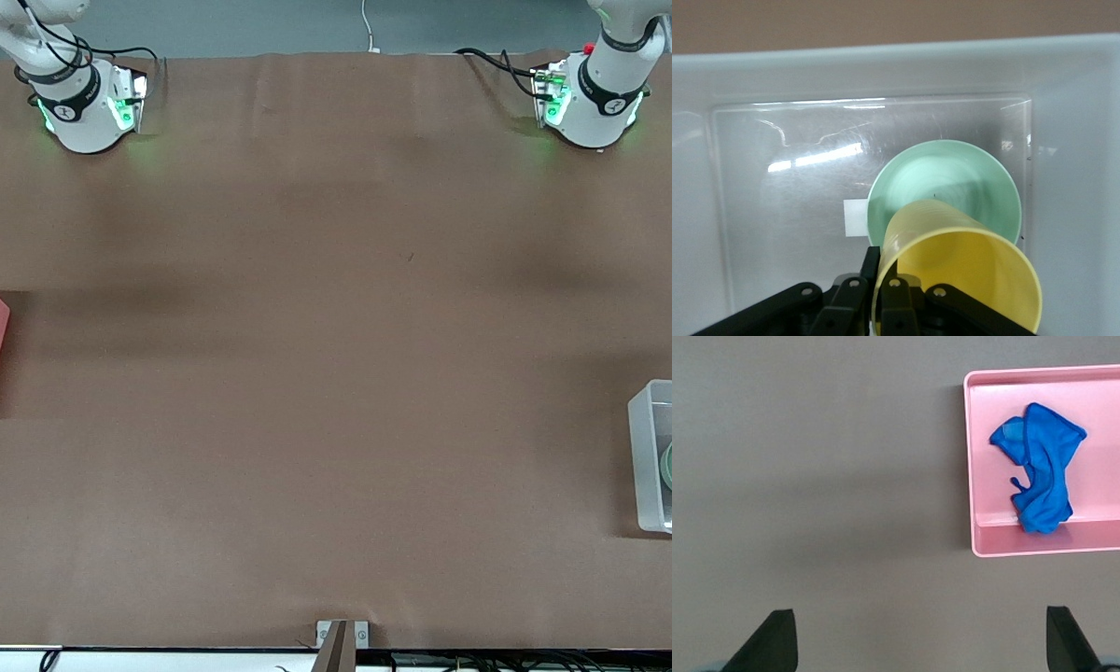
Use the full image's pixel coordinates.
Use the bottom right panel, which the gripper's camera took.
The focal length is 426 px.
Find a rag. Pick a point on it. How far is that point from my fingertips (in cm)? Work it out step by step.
Where the fingertips would meet: pixel (921, 615), depth: about 16.4 cm
Rag: pixel (1039, 464), depth: about 60.9 cm
Ahead = object depth - fingertip depth = 60.9 - 16.4 = 44.5 cm
Right of the fingertips: about 14.0 cm
Down from the fingertips: about -5.5 cm
Straight-line distance = sqrt(ahead^2 + right^2 + down^2) = sqrt(44.5^2 + 14.0^2 + (-5.5)^2) = 47.0 cm
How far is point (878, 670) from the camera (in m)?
0.69
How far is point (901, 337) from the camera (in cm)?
61.6
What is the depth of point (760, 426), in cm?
63.7
